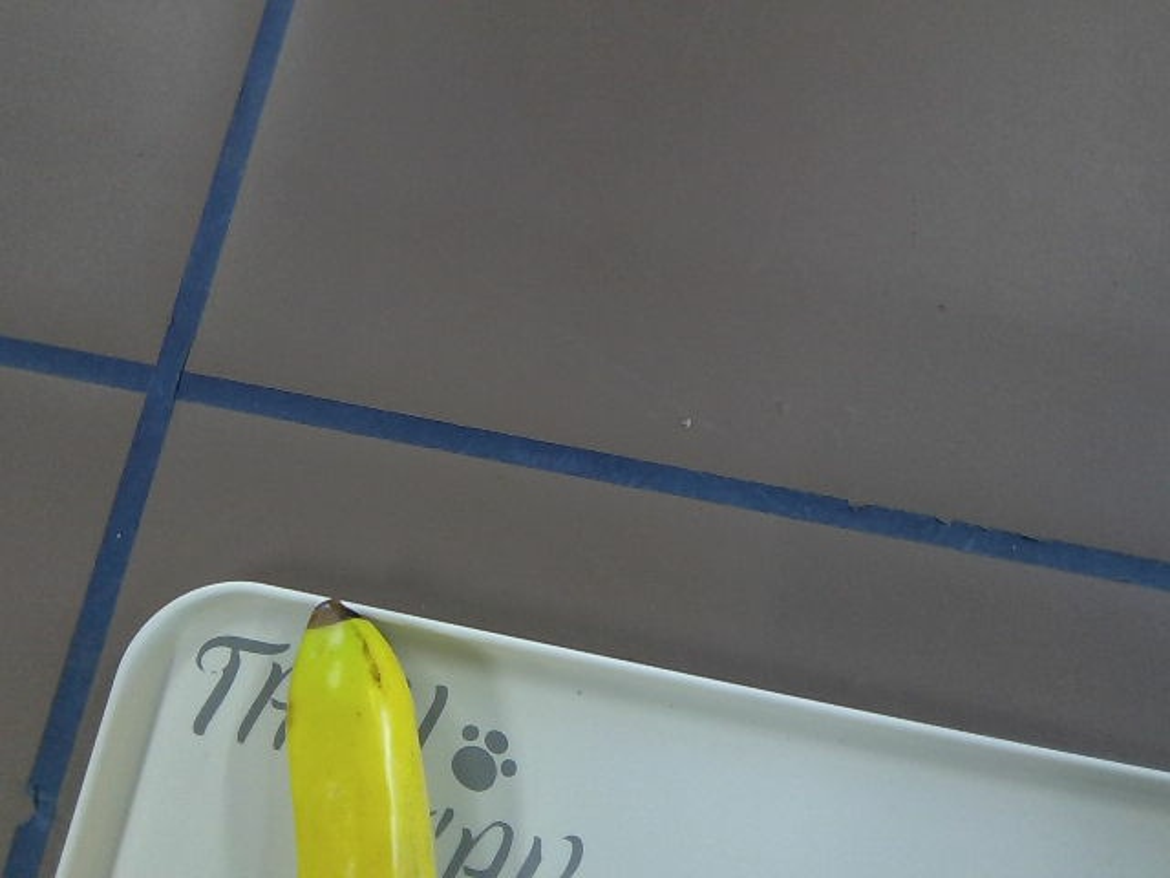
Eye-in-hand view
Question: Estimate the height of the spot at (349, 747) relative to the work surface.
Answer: It's 1.6 inches up.

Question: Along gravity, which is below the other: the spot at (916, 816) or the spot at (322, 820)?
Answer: The spot at (916, 816) is lower.

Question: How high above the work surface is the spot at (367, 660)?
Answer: It's 1.4 inches up.

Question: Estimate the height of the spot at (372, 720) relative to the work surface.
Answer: Its height is 1.6 inches.

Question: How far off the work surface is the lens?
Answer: The camera is at 11.1 inches.

